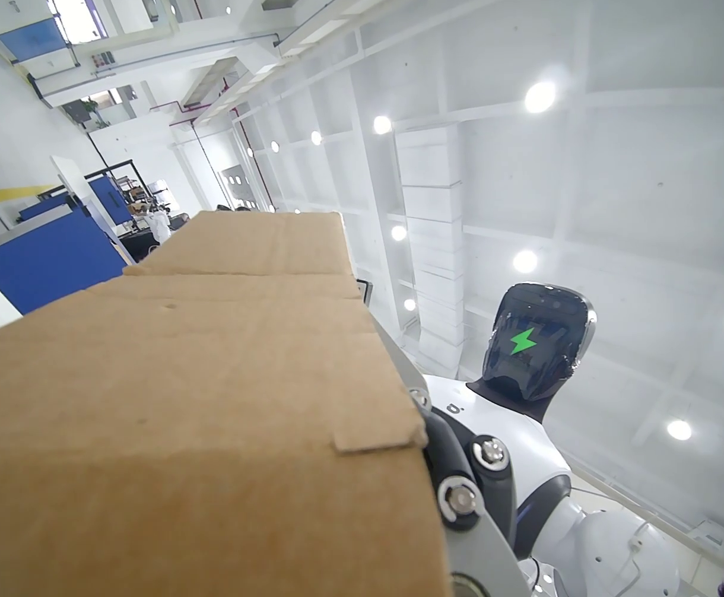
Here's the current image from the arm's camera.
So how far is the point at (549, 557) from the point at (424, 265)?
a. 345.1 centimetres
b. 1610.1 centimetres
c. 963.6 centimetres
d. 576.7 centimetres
d
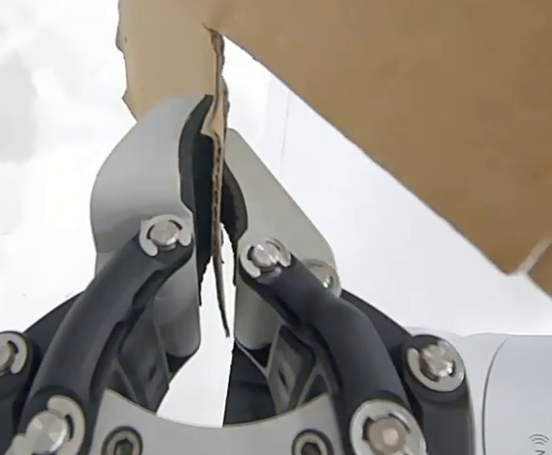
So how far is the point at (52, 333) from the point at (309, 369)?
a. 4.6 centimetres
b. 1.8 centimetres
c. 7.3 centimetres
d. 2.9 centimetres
a
